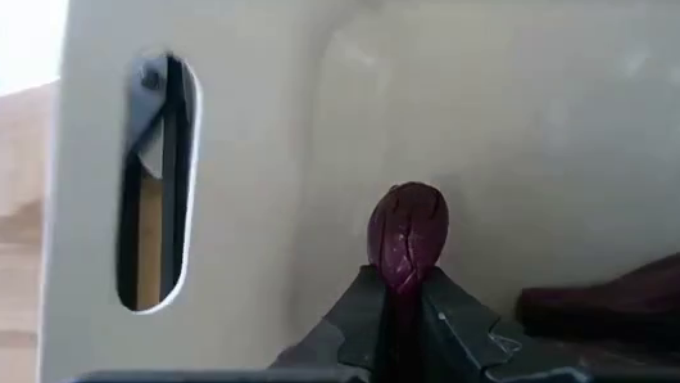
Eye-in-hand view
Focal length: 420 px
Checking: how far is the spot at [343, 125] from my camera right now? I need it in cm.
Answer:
15.3 cm
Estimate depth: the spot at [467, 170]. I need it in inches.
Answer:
5.2 in
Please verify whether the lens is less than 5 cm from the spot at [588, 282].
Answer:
no
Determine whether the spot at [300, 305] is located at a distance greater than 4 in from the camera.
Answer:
yes
